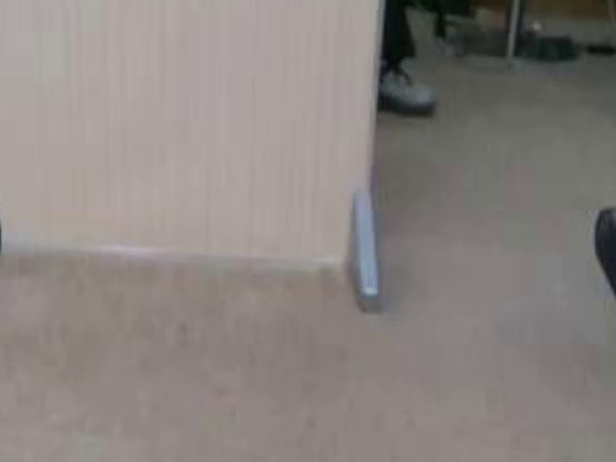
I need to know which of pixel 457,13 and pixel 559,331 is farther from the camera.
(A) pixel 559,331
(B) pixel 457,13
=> (B) pixel 457,13
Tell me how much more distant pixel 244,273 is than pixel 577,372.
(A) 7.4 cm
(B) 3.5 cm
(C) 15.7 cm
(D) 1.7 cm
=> (C) 15.7 cm
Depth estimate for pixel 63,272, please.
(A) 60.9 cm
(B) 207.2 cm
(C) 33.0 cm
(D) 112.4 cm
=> (D) 112.4 cm
